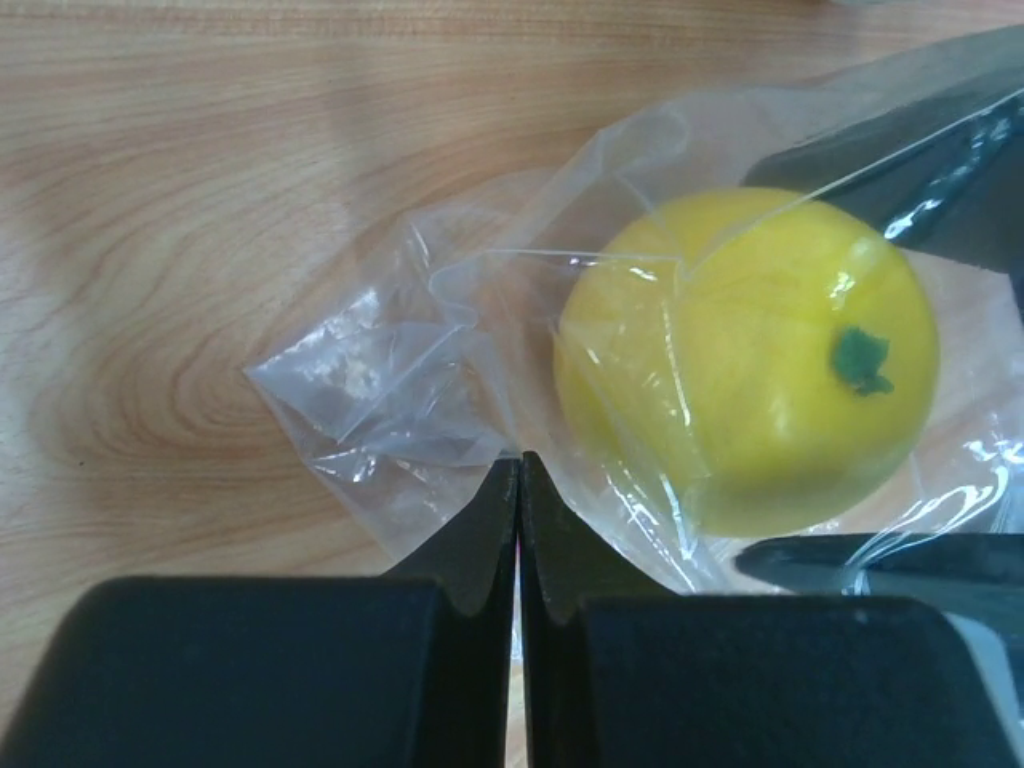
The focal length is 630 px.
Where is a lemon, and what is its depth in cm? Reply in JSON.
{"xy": [748, 336], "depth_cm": 11.5}
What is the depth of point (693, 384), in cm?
11.6
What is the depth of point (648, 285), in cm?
12.1
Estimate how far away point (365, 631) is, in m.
0.032
